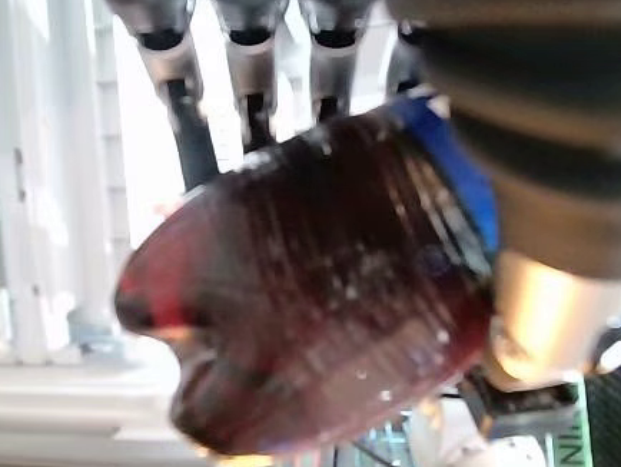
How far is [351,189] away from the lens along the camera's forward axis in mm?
98

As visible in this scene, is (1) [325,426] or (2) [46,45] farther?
(2) [46,45]

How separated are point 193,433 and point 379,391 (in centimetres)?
4.2

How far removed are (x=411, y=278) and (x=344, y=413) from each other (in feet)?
0.10

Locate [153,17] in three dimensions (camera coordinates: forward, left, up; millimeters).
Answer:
(104, 35, 47)

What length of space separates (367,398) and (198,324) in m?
0.04

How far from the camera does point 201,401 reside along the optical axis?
9.6 cm

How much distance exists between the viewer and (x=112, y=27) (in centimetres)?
30.8

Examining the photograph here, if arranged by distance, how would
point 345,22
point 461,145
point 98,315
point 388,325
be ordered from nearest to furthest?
1. point 461,145
2. point 388,325
3. point 345,22
4. point 98,315

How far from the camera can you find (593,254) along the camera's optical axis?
0.205 ft

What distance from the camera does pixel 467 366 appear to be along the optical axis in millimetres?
94

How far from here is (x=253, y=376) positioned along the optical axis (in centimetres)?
9.3

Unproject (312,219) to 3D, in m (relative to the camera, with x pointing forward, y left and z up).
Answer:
(0.097, 0.000, 0.003)

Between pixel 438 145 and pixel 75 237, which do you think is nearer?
pixel 438 145

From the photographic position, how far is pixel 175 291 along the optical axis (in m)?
0.10

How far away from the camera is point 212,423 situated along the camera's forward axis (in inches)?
3.68

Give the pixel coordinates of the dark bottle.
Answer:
[312, 287]

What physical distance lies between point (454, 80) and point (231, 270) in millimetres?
58
